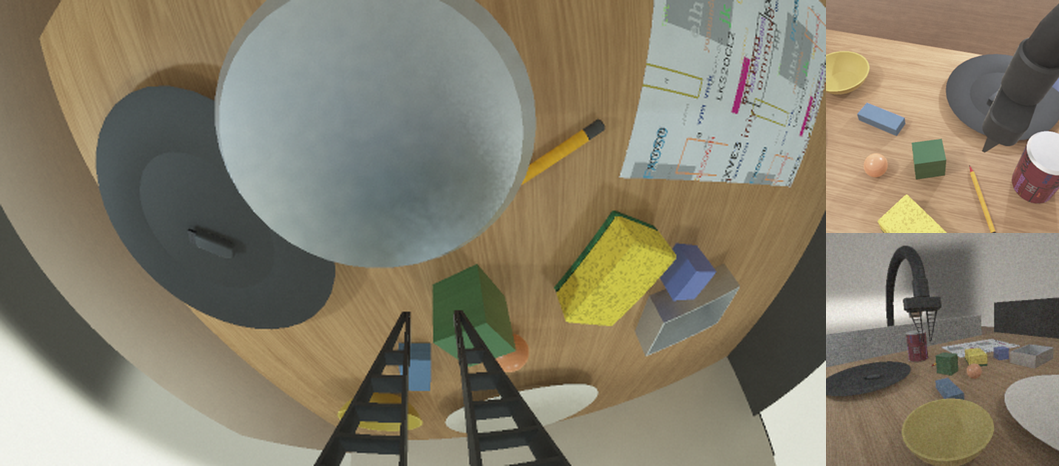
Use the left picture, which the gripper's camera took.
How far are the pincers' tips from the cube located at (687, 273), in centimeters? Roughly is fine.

Close to 24 cm.

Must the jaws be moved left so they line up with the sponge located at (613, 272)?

No

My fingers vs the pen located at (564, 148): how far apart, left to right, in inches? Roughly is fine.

It comes to 3 in right.

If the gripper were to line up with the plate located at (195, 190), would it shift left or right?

Going by the photo, left.

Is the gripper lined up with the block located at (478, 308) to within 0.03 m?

No

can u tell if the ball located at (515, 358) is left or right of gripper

Right!

